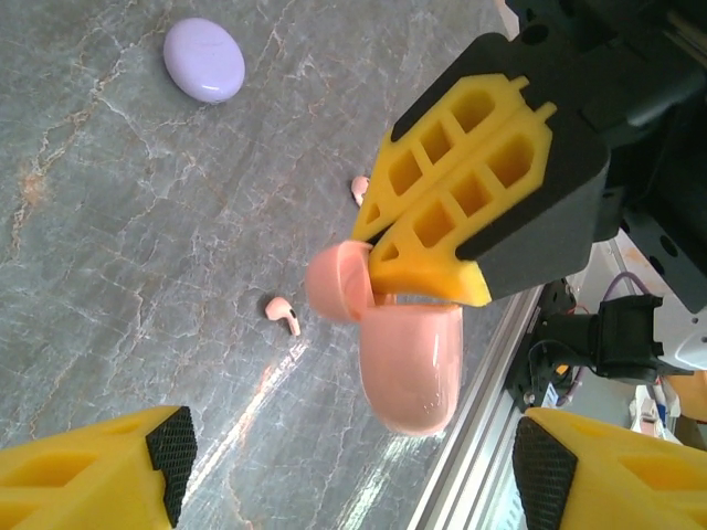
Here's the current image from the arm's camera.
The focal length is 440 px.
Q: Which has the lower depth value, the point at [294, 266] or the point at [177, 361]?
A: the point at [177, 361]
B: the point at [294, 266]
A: A
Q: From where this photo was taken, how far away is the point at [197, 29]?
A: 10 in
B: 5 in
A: A
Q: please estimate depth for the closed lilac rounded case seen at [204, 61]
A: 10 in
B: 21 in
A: A
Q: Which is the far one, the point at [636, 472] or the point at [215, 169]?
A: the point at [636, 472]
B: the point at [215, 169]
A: B
